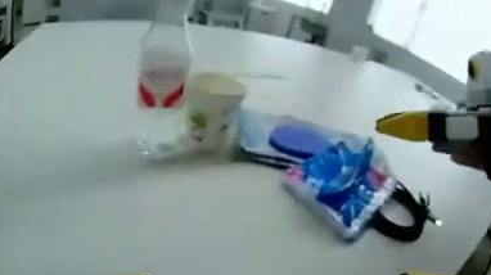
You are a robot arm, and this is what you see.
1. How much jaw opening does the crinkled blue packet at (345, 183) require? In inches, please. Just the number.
4.0
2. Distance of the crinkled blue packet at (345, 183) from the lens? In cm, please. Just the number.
29.9
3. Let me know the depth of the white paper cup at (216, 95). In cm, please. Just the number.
28.2
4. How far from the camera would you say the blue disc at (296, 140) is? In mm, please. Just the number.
387
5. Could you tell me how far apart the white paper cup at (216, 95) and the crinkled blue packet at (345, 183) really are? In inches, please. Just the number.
6.7
